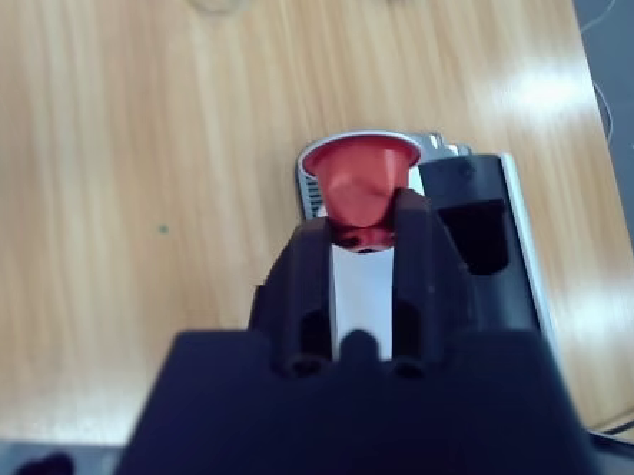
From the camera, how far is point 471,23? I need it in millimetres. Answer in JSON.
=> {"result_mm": 477}
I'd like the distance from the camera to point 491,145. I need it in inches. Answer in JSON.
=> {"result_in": 18.2}
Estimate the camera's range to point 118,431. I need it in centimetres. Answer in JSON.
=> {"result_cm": 35.1}
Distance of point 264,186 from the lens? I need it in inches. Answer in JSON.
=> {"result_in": 15.8}
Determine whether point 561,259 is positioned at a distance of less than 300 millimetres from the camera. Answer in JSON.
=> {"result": false}
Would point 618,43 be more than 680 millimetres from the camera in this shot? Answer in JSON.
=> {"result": true}
